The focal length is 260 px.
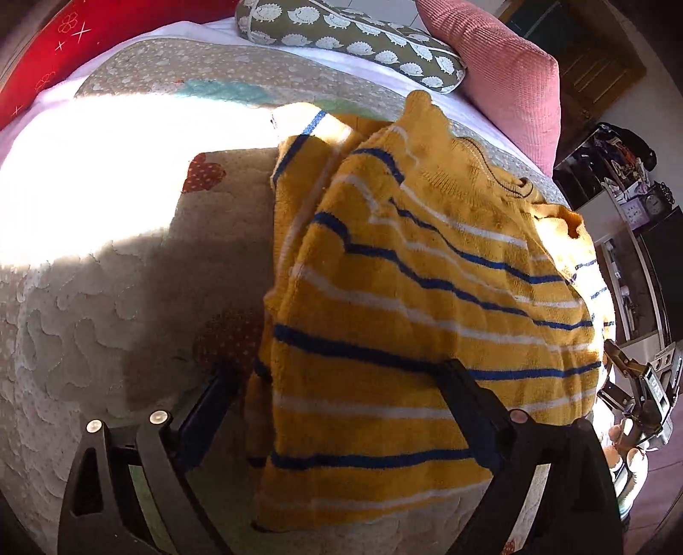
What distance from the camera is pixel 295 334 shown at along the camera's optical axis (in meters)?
0.084

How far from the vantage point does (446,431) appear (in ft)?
0.323

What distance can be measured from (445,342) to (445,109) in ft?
1.308

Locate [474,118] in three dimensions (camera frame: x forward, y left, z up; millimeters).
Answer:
(389, -265, 334)

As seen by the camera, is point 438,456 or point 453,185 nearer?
point 438,456

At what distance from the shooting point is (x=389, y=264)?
0.351ft

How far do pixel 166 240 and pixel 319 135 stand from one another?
0.332 ft

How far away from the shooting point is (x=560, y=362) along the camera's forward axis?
0.442 feet

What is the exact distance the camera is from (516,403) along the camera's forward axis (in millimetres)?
114

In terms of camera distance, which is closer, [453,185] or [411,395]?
[411,395]

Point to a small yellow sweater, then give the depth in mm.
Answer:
(418, 290), 116 mm

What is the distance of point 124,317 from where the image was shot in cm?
9.2

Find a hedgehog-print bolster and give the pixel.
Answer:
[350, 38]

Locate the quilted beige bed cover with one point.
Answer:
(106,308)

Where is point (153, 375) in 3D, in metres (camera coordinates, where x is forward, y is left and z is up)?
(0.090, 0.083, -0.039)

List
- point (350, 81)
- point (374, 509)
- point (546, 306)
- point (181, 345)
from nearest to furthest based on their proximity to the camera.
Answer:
point (374, 509) < point (181, 345) < point (546, 306) < point (350, 81)

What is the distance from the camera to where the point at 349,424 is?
8.5 centimetres

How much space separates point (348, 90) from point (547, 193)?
0.421 metres

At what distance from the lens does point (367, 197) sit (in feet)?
0.326

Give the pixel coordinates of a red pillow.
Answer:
(38, 56)

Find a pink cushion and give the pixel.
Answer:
[504,77]
